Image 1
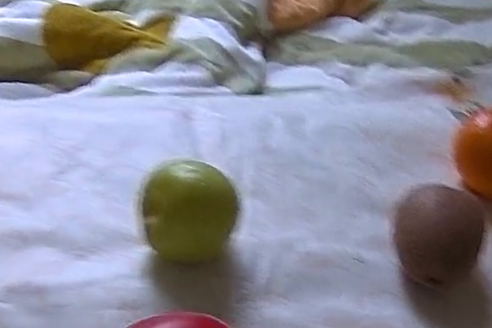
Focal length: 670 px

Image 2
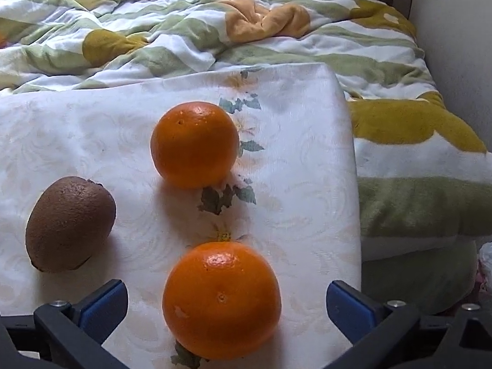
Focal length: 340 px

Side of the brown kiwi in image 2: left.
